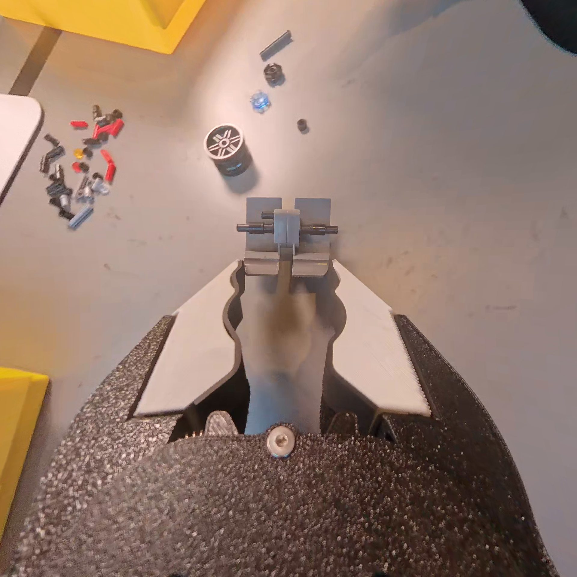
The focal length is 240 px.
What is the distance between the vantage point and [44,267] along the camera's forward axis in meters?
0.203

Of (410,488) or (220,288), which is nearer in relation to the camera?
(410,488)

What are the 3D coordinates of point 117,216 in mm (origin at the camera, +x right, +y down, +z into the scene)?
(-142, -60, 202)

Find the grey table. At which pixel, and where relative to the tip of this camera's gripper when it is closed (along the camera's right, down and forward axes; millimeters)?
(437,218), offset (98, -31, 6)

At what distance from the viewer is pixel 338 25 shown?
20.6 cm

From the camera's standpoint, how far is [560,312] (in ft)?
0.448

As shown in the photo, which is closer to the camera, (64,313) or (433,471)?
(433,471)

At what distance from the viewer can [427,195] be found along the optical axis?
16.3 cm

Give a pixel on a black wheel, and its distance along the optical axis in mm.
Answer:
(227, 153), 176 mm

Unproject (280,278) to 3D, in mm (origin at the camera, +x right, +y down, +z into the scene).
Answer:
(-6, -7, 168)

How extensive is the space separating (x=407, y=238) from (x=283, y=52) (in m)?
0.198

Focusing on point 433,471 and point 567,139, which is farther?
point 567,139

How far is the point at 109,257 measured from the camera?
0.195 meters

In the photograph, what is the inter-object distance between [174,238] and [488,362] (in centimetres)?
22.4

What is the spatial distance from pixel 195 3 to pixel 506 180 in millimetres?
310

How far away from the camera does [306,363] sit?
15.4 centimetres

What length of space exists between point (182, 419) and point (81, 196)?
0.790 feet

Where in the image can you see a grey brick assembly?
(286, 237)

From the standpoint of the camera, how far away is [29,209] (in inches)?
8.64

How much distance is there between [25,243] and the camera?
0.696 ft
